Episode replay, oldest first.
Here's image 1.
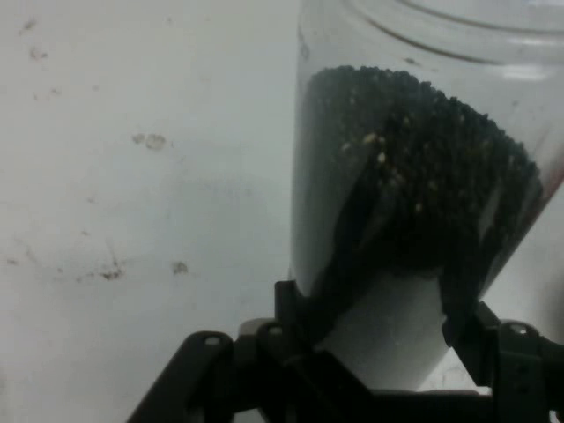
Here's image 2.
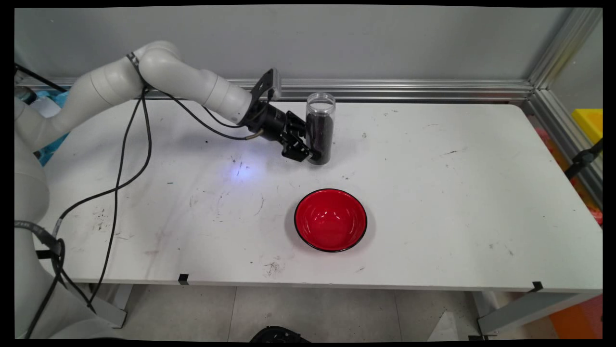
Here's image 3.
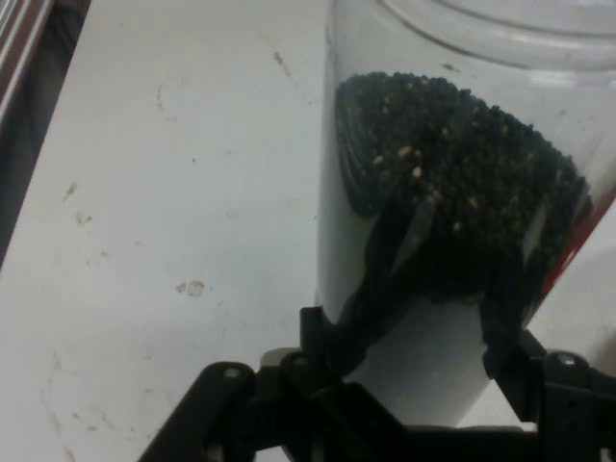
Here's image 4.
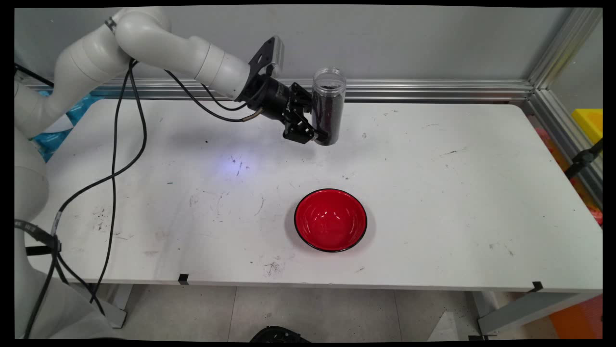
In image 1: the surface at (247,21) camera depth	41.5 centimeters
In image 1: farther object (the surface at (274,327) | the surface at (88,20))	the surface at (88,20)
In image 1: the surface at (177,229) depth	30.1 centimeters
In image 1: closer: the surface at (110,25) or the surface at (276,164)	the surface at (276,164)
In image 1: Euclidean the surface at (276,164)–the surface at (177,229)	7.4 centimeters
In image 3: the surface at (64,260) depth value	44.5 centimeters
